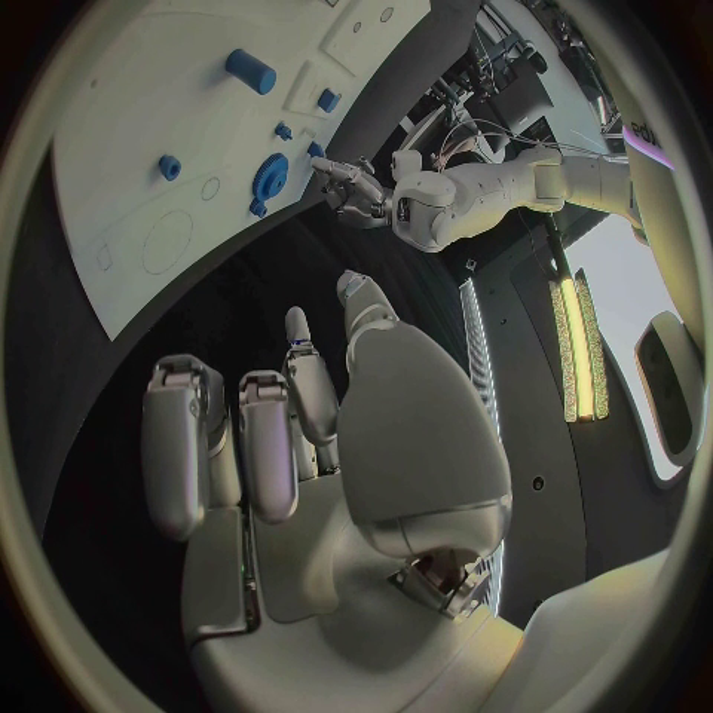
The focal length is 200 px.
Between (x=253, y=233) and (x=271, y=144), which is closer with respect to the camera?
(x=271, y=144)

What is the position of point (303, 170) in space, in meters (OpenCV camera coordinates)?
(-0.086, -0.271, 0.298)

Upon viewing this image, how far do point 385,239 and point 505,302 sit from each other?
4.659ft

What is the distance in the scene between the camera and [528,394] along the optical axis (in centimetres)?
113.5

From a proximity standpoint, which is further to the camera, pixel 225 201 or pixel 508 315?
pixel 508 315

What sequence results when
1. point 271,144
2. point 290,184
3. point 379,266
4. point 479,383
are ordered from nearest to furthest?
point 271,144 < point 290,184 < point 379,266 < point 479,383

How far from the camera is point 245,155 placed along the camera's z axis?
16.0 centimetres

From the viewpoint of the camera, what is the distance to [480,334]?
5.990 feet

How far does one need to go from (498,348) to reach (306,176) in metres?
1.918

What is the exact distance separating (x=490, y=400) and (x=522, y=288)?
1.098m

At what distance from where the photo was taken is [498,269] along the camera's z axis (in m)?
2.039

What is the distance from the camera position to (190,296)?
0.248 metres

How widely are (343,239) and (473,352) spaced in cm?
155.1

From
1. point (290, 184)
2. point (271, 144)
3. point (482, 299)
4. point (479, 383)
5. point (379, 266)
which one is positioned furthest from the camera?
point (482, 299)

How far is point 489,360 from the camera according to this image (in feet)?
5.215

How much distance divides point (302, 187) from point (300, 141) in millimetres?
129

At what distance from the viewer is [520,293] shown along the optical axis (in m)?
1.598

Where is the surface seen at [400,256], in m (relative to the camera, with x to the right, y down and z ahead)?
(0.411, -0.672, 1.570)

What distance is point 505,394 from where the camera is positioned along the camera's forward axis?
51.06 inches

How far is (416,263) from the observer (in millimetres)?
1795

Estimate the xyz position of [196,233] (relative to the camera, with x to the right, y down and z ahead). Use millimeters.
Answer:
(-180, -114, 175)

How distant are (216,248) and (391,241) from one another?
155.2 cm

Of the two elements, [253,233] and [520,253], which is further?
[520,253]
